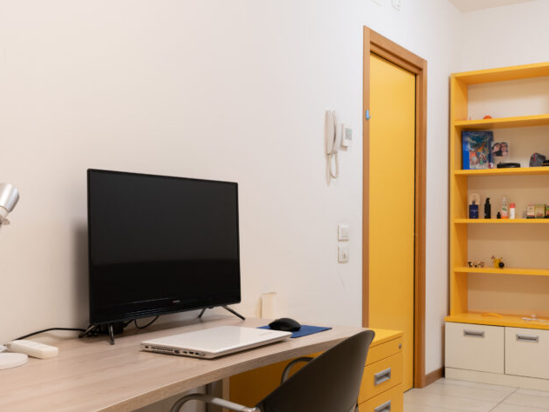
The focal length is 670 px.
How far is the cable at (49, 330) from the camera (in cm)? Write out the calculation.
Opposite edges: (14, 339), (85, 330)
Physical span ≈ 20.6 cm
Span in pixels = √((85 - 14)² + (339 - 330)²) = 72 px
Depth = focal length · physical span / span in pixels = 670 · 20.6 / 72 = 191.7 cm
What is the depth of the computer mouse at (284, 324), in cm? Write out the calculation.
Opposite edges: (268, 324), (301, 327)
Physical span ≈ 11.1 cm
Span in pixels = √((301 - 268)² + (327 - 324)²) = 33 px
Depth = focal length · physical span / span in pixels = 670 · 11.1 / 33 = 225.4 cm
